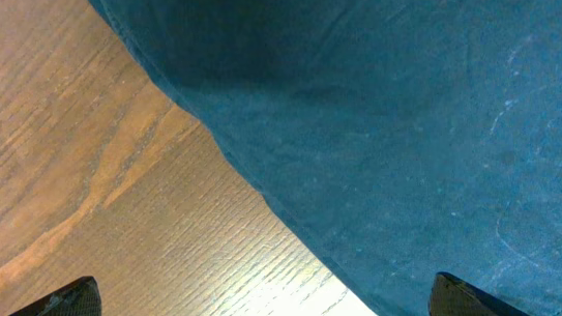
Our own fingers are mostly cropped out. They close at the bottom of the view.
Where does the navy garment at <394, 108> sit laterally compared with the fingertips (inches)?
Something like 3.4 inches right.
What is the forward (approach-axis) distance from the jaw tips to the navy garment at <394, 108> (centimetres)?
The navy garment at <394, 108>: 15.0 centimetres.
